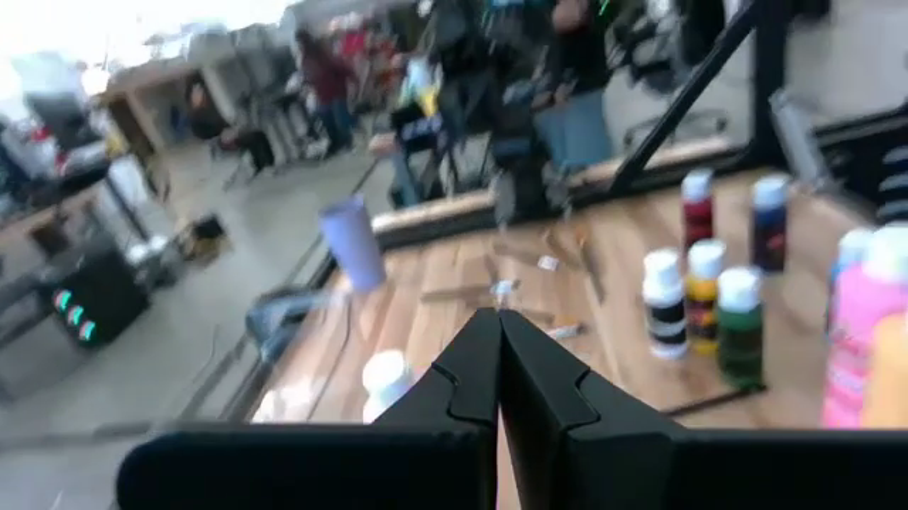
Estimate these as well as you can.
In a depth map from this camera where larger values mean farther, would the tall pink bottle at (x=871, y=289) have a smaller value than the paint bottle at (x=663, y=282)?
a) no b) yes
b
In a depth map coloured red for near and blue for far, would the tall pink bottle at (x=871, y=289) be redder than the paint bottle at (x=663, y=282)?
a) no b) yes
b
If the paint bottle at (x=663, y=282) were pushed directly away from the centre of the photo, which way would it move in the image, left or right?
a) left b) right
b
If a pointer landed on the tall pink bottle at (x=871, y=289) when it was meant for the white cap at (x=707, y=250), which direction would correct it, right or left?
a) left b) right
a
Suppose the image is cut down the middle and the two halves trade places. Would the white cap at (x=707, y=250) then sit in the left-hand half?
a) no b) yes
b
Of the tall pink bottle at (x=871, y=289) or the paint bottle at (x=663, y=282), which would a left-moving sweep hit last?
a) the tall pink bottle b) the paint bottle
b
